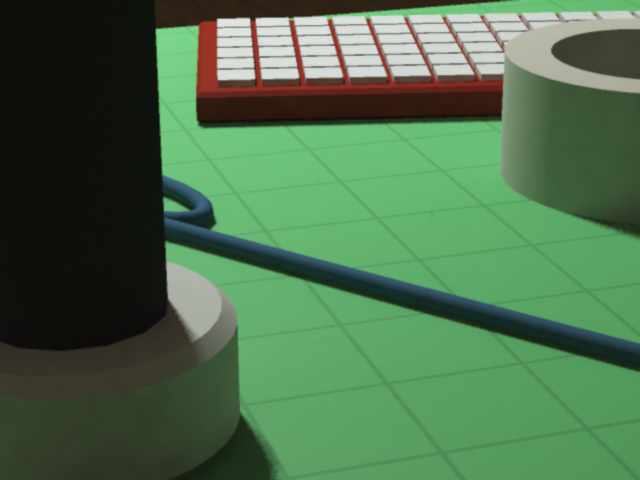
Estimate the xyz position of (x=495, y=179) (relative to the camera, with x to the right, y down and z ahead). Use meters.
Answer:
(0.067, -0.023, 0.602)

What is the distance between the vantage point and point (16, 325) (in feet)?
1.248

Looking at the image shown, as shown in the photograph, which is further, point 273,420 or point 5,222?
point 273,420

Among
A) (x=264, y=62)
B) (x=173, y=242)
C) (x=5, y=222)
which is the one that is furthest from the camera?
(x=264, y=62)

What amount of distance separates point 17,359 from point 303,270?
0.497 feet

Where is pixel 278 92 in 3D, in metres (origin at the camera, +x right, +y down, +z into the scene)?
(-0.018, -0.063, 0.667)

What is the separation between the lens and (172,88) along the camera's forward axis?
72.1 cm

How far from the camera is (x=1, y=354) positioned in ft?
1.244

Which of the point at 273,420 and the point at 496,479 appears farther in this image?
the point at 273,420

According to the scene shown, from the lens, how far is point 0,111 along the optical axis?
36.0 cm

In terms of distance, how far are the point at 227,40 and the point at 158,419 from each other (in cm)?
38.3

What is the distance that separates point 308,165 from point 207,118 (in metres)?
0.070

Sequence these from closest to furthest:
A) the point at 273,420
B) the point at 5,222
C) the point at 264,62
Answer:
the point at 5,222 → the point at 273,420 → the point at 264,62

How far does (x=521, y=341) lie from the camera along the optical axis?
466 mm

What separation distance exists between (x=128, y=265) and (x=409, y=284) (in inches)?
5.24

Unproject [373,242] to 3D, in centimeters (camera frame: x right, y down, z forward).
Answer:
(1.9, 0.1, 54.1)

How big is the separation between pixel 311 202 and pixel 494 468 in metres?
0.202

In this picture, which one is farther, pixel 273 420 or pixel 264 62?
pixel 264 62

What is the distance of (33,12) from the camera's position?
0.350 meters

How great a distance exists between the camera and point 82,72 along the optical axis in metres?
0.358

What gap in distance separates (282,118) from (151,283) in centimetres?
28.8

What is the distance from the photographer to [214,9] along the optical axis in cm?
468.5

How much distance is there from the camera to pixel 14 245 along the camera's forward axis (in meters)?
0.372
